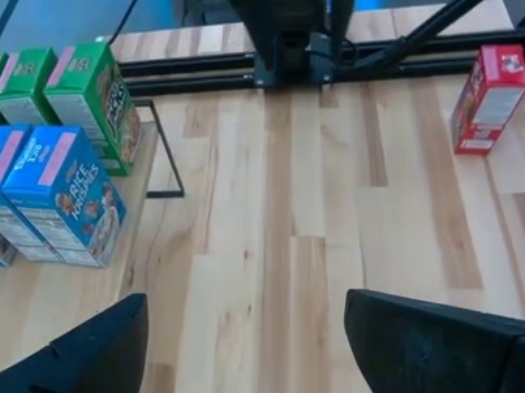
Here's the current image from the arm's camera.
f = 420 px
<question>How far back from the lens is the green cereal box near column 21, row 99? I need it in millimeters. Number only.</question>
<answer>384</answer>
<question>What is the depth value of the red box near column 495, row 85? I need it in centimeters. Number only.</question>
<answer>49</answer>
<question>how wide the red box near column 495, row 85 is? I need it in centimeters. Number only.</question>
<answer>7</answer>
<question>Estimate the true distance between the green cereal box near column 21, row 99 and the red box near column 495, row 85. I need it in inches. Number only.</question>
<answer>21</answer>
